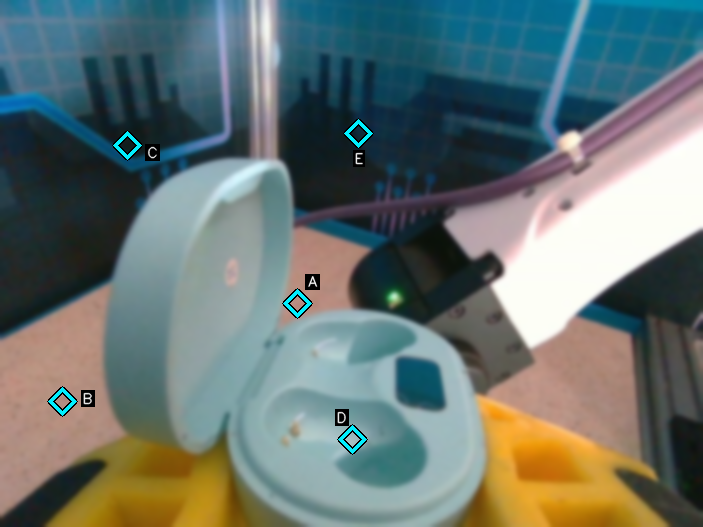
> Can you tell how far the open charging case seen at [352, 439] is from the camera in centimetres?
6.9 cm
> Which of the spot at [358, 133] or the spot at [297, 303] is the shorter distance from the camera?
The spot at [297, 303]
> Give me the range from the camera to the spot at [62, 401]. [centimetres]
44.5 cm
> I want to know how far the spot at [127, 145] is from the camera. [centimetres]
61.4 cm
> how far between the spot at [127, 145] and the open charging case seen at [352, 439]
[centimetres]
66.5 cm
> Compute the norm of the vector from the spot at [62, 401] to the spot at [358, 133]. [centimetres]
58.6 cm
